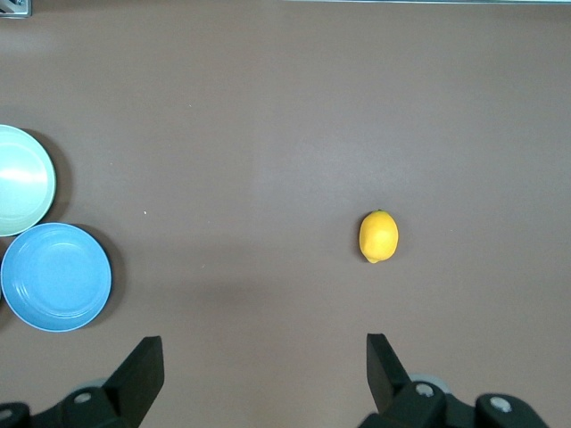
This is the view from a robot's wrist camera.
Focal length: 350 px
distance camera the surface at (359, 415)
(in centimetres) 64.6 cm
Calculate the distance from the surface at (491, 258) to the surface at (160, 115). (in centimetres) 65.9 cm
Tell me the distance between the camera and the surface at (491, 258). (in centimetres) 62.9 cm
